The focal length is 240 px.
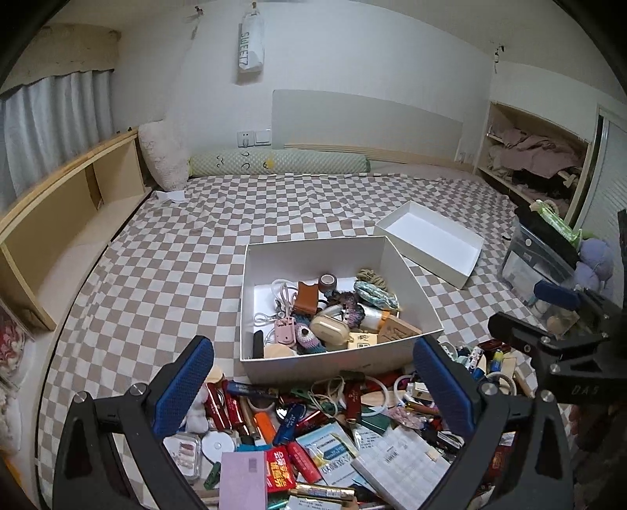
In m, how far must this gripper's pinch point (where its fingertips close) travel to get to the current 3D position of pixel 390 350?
0.25

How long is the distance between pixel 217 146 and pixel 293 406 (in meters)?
1.20

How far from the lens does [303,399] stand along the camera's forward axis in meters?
0.33

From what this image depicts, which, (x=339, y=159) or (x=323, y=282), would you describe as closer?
(x=323, y=282)

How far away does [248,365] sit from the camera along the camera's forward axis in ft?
0.96

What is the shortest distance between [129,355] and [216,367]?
0.19 m

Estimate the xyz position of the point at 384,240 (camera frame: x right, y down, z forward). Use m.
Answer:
(0.164, -0.064, 0.525)

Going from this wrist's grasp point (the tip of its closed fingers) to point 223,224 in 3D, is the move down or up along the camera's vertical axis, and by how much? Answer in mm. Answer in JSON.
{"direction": "up", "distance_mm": 175}

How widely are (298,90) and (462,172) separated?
1159 mm

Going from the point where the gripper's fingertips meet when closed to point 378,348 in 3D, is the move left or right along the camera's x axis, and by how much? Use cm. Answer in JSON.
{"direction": "right", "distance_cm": 9.4}

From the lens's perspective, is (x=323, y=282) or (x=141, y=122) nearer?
(x=323, y=282)

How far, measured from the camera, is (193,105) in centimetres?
87.7

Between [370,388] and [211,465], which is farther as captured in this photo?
[370,388]

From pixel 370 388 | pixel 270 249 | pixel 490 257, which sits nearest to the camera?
pixel 370 388

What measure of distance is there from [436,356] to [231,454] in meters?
0.31

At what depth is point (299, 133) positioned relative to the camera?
1.09 m

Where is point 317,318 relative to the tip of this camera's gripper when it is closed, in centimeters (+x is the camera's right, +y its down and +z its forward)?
(1.0, 5.5, 29.7)

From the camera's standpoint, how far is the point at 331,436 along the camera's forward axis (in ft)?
0.91

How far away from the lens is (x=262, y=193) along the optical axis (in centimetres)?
91.4

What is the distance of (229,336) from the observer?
0.44 metres

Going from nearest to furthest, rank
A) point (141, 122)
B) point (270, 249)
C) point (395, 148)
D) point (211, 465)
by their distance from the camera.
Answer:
point (211, 465)
point (270, 249)
point (141, 122)
point (395, 148)

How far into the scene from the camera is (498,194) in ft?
3.61

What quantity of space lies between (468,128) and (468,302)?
1.34 meters

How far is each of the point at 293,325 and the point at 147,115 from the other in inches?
49.95

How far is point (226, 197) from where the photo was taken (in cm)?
86.6

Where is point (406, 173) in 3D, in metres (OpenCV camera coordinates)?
(0.512, -0.517, 1.161)

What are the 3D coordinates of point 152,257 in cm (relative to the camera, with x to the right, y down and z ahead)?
(-44.7, -3.2, 56.9)
